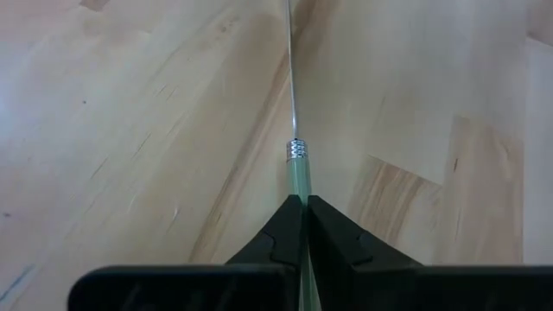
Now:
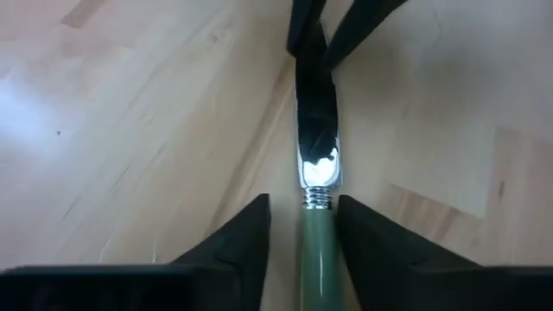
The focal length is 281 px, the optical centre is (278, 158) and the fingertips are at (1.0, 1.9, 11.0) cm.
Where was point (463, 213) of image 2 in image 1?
[427, 181]
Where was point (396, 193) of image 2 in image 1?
[375, 163]
